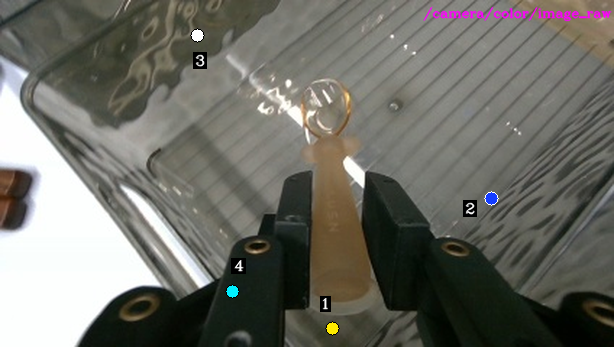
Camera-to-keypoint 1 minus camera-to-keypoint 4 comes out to 92 millimetres.
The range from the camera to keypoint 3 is 147 millimetres.
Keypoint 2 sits 162 millimetres from the camera.
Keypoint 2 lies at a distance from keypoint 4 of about 153 millimetres.
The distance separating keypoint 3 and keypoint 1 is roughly 152 millimetres.
